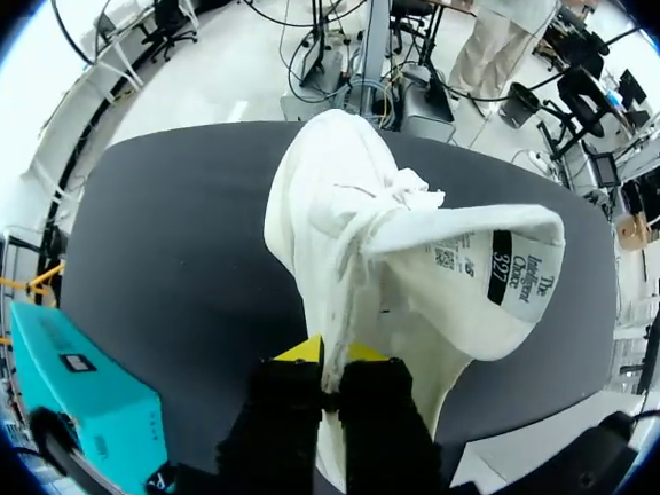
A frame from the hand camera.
the spot at (159,281) farther than the spot at (492,372) by = 4.8 centimeters
how much farther the spot at (389,73) is than the spot at (434,155) = 58.5 centimeters
the spot at (155,291) distance to camera = 25.9 centimeters
depth at the spot at (257,73) = 137.8 centimeters
